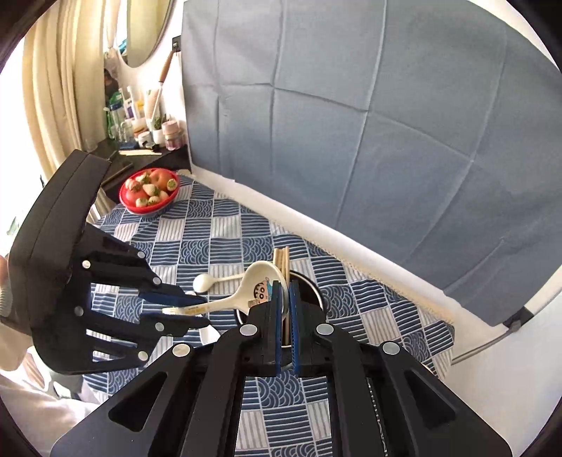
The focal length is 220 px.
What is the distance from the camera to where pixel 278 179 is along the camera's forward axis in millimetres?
552

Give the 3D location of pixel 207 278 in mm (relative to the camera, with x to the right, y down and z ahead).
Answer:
(-147, 90, 411)

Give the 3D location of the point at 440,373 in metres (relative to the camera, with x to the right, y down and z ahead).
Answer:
(0.341, 0.300, 0.290)

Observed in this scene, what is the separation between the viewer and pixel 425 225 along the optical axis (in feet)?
1.224

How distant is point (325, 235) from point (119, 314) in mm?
524

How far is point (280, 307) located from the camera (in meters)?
0.098

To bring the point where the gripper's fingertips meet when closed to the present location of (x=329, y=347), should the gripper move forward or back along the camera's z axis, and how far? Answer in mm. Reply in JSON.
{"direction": "back", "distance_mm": 58}

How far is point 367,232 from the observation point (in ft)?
1.577

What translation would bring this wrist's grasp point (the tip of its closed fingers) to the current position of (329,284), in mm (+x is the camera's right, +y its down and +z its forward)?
(104, 72, 312)

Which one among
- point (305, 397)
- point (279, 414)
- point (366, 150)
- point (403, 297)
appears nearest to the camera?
point (279, 414)

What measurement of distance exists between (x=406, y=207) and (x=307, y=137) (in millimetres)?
252

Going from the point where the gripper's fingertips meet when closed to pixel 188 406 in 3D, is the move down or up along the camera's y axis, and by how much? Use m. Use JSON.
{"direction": "down", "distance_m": 0.023}

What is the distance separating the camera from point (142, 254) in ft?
0.527

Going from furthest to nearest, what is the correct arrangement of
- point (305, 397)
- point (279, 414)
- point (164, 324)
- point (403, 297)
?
point (403, 297), point (305, 397), point (279, 414), point (164, 324)

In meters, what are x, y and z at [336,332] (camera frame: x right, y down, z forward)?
(0.022, 0.039, 0.077)

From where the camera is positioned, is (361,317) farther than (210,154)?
No

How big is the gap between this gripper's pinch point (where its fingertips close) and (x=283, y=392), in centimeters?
27.7

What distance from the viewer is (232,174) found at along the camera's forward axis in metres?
0.650

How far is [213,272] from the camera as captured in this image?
44.1 centimetres

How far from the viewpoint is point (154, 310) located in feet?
1.179

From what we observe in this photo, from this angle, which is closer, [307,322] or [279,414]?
[307,322]

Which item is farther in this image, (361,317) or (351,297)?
(351,297)

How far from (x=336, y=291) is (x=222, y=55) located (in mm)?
633

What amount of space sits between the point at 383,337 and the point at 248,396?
0.908ft

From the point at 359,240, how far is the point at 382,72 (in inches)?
15.12

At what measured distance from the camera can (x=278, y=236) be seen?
52.3cm

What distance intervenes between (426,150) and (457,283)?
1.077 feet
